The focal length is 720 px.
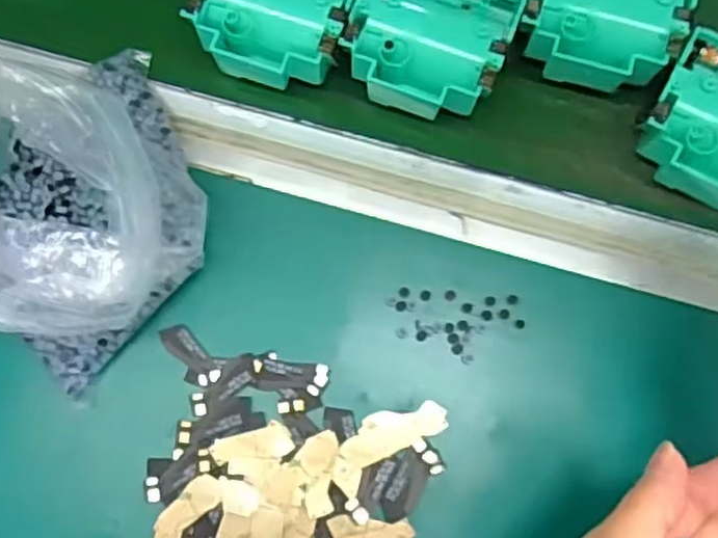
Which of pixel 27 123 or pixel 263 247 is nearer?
pixel 27 123

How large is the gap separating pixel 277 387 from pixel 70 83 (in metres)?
0.160

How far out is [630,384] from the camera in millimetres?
344

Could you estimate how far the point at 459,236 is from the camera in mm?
352

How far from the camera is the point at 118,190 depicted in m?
0.264

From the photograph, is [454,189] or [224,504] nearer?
[224,504]

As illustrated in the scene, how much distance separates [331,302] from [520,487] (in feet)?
0.397

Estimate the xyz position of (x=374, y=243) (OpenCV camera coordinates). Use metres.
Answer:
(0.007, -0.012, 0.351)

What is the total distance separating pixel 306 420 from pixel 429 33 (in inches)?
7.44

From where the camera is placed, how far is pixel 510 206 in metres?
0.359

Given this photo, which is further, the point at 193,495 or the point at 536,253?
the point at 536,253

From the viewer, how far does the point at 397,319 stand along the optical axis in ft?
1.127

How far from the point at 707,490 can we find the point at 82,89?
279 mm

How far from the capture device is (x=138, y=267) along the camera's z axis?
283mm

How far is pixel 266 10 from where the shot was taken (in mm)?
341

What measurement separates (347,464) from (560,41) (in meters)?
0.220

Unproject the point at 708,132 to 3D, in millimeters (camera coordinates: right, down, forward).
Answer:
(155, -61, 334)

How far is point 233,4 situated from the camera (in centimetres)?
34.3

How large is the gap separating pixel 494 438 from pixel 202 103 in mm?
219

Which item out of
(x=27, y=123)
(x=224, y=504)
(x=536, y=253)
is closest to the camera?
(x=27, y=123)

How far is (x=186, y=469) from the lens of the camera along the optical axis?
0.323 m

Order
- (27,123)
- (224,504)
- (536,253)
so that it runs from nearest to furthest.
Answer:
(27,123) → (224,504) → (536,253)

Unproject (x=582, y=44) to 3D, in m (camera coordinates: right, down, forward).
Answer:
(0.103, -0.104, 0.345)
